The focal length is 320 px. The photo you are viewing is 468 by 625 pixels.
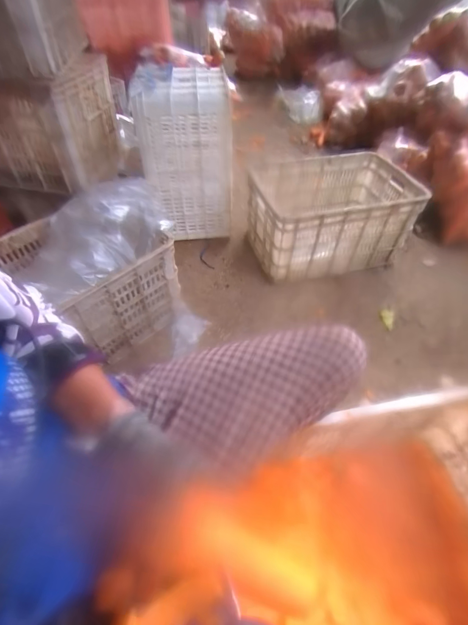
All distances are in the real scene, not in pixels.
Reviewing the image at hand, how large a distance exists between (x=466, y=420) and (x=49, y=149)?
1.21 m

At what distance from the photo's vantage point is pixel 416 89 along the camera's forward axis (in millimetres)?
1375

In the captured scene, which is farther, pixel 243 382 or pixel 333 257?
pixel 333 257

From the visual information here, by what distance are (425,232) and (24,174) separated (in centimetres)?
148.6

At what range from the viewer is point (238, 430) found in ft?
1.25

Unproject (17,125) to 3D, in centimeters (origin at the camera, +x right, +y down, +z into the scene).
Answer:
(-60.5, -52.3, 88.5)

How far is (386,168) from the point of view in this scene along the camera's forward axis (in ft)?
3.92

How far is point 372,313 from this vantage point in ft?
3.65

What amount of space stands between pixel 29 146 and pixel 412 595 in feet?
4.50

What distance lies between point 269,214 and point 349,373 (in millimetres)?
744

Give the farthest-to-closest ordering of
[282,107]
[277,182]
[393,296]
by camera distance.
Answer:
[282,107]
[277,182]
[393,296]

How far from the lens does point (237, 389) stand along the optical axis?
400mm

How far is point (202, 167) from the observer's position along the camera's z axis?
112.1 centimetres

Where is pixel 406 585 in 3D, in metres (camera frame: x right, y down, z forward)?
(0.292, 0.461, 0.535)

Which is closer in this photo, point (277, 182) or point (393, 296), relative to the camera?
point (393, 296)

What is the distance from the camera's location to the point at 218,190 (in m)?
1.19

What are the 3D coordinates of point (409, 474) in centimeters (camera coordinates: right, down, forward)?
(34.9, 32.2, 62.9)

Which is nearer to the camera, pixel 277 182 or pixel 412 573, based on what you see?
pixel 412 573

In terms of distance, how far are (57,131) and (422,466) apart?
4.073 ft

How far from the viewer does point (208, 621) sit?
0.22 m

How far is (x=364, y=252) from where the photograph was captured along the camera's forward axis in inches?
43.08

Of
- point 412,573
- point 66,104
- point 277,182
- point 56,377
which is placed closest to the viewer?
point 56,377

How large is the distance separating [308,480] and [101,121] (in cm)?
125.0
